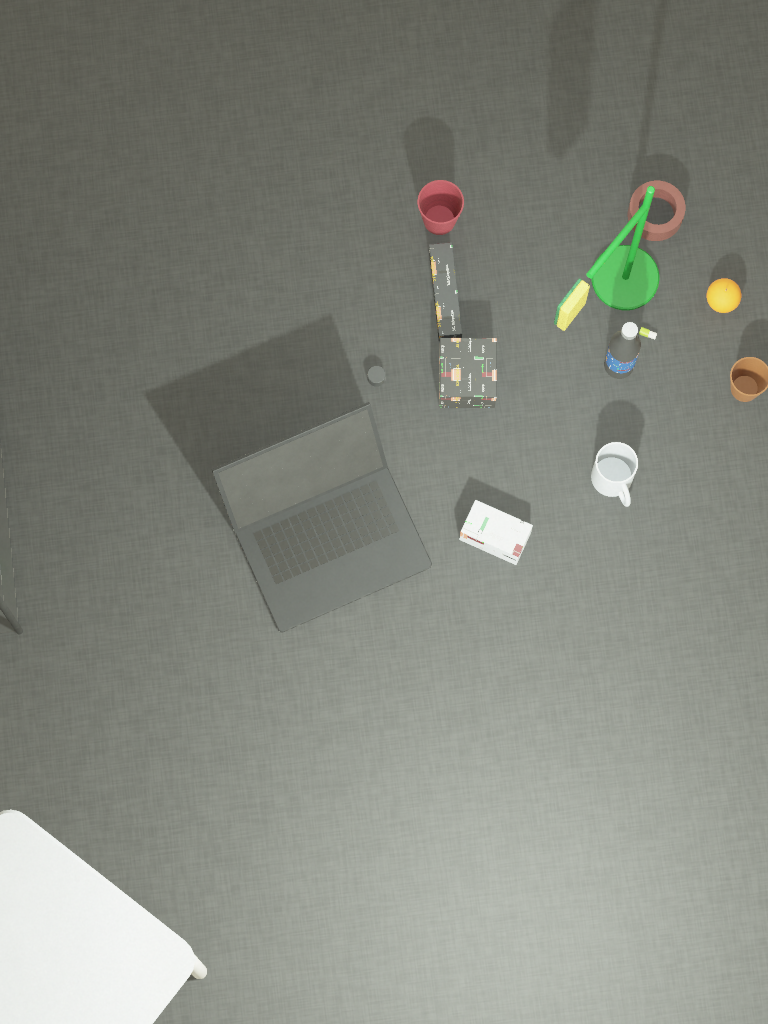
1. The sponge at (571, 304) — depth?
around 4.92 m
2. How much distance lies between point (405, 294) and the box at (467, 373), point to point?
around 0.24 m
3. camera to the laptop at (321, 518) distance pls
around 5.22 m
4. In the actual world, the sponge at (571, 304) is how far from the laptop at (321, 518)?
around 0.68 m
5. Work out how far the box at (467, 373) is from the camera's viewpoint.
around 5.21 m
6. Let me know the depth of the cup at (440, 206).
around 5.38 m
